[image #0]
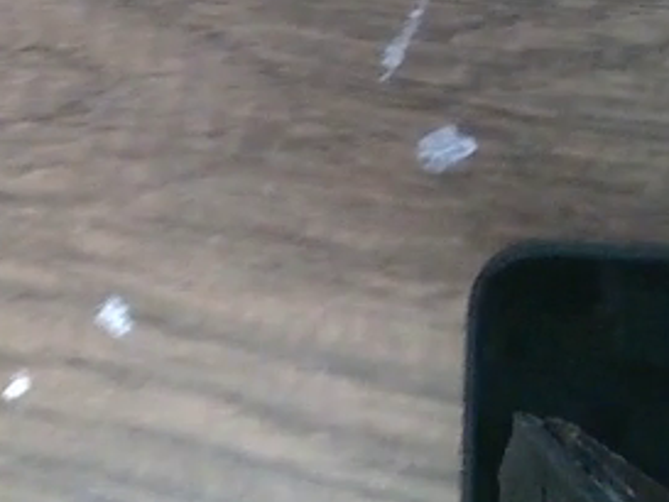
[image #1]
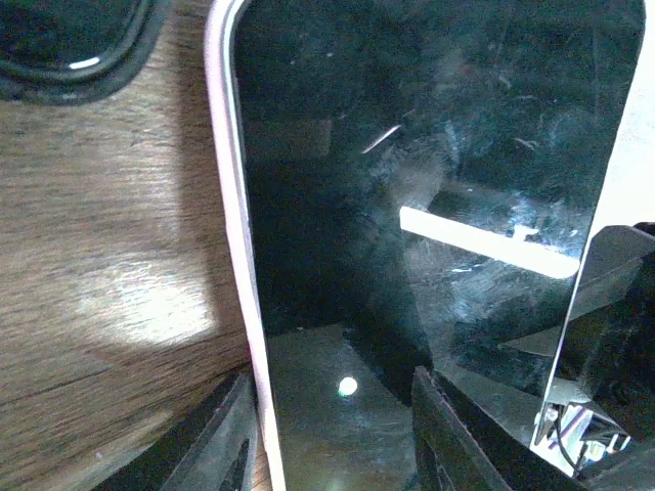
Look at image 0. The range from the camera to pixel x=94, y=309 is 17 centimeters.
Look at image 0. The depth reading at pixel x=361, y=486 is 16 centimeters.
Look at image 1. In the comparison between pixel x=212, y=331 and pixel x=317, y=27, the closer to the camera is pixel x=317, y=27.
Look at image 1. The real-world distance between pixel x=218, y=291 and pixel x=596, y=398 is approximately 14 centimeters.
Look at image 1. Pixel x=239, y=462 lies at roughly 8 centimeters from the camera.
